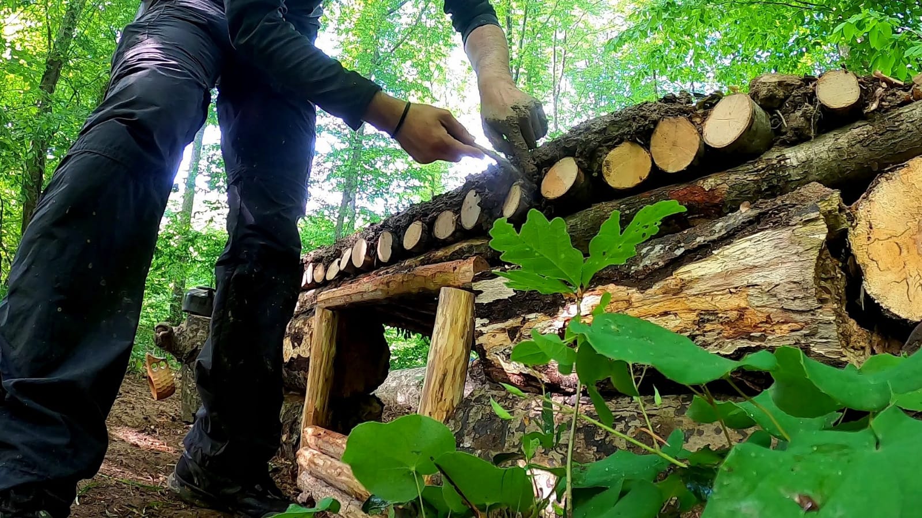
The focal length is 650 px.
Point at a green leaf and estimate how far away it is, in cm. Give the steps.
Location: (661, 350)
Endpoints: (571, 324), (770, 369)
Apparent size = sqrt((770 - 571)^2 + (369 - 324)^2) = 204 px
Real size ≈ 14.2 cm
Distance from the camera = focal length * real size / apparent size = 650 * 14.2 / 204 = 45.2 cm
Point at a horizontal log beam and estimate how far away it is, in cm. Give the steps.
Location: (406, 282)
Endpoints: (317, 301), (489, 265)
Apparent size = sqrt((489 - 317)^2 + (301 - 265)^2) = 176 px
Real size ≈ 48.4 cm
Distance from the camera = focal length * real size / apparent size = 650 * 48.4 / 176 = 178.8 cm
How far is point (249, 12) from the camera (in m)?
1.25
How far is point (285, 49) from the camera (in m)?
1.24
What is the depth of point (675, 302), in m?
1.11
